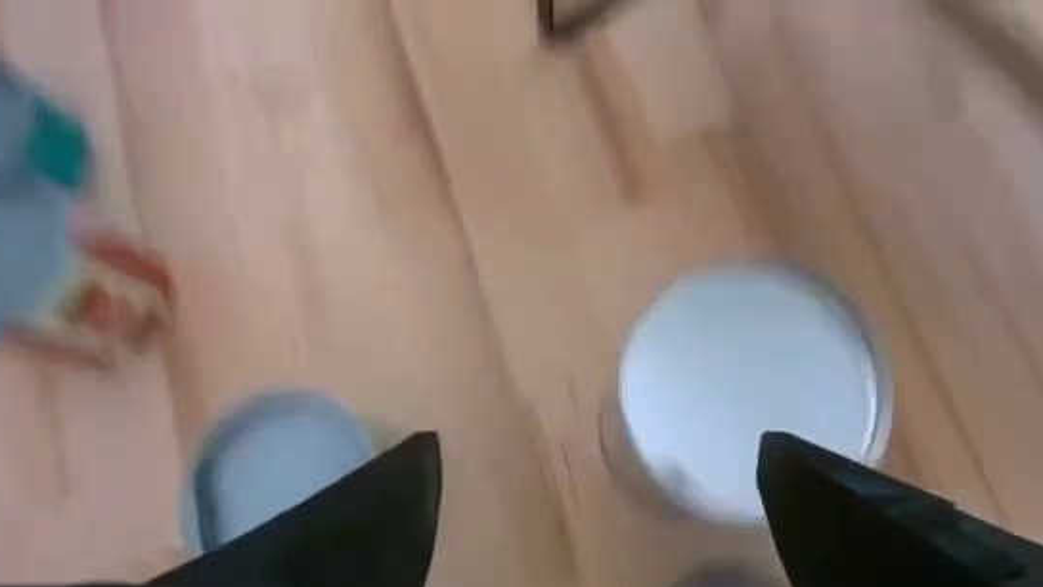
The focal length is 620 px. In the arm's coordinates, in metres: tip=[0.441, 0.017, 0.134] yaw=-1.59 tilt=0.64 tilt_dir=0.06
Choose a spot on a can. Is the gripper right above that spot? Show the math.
Can: pixel (753, 356)
Going straight down, the gripper lands at: (596, 492)
Offset right in the picture ≈ 0.038 m
Offset up in the picture ≈ 0.029 m
Picture right, in the arm's axes = (cos(yaw), sin(yaw)) = (cos(-1.59), sin(-1.59)) = (-0.019, -1.000)
Picture up, in the arm's axes = (-sin(yaw), cos(yaw)) = (1.000, -0.019)
Move = offset right · picture right + offset up · picture up = 0.038 · (-0.019, -1.000) + 0.029 · (1.000, -0.019) = (0.028, -0.039) m
Target = tip + move = (0.441, 0.017) + (0.028, -0.039) = (0.469, -0.022) m
Distance to move = √(0.028² + (-0.039)²) = 0.048 m
Lined up (within 0.02 m)? 0.048 ≥ 0.02, so no
